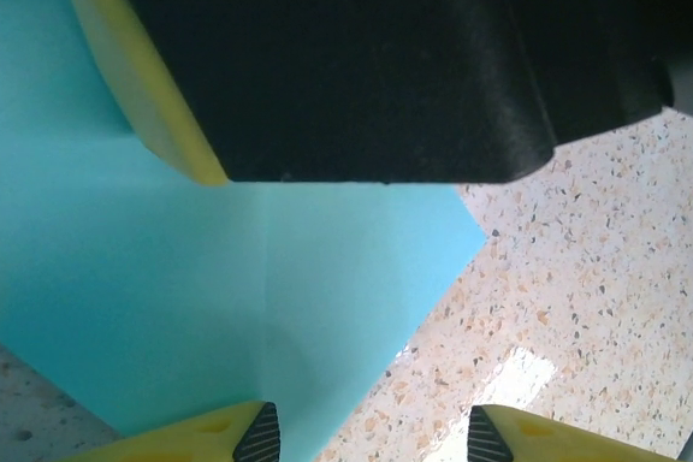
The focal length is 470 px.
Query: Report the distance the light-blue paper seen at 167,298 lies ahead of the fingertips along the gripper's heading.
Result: 10 mm
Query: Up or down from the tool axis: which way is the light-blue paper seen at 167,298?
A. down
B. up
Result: B.
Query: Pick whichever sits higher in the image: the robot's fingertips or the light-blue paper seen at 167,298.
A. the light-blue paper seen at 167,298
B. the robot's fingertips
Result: A.
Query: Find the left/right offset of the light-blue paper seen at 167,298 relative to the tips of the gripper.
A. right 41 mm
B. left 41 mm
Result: B.
